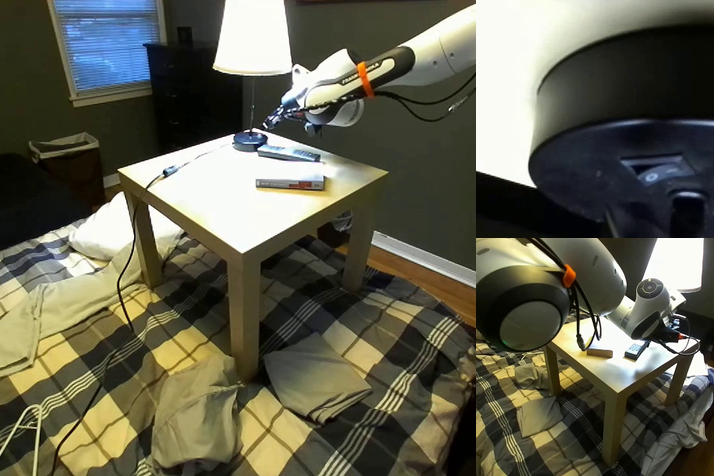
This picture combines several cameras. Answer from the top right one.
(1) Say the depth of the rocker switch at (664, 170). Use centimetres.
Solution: It's 19.2 centimetres away.
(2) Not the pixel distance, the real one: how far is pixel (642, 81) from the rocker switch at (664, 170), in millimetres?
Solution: The distance is about 38 millimetres.
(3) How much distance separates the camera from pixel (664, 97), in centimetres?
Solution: 16.4 centimetres, roughly.
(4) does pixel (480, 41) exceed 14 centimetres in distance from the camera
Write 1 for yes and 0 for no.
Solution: 1
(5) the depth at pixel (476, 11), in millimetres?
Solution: Around 180 millimetres.
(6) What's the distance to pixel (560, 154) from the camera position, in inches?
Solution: It's 7.6 inches away.
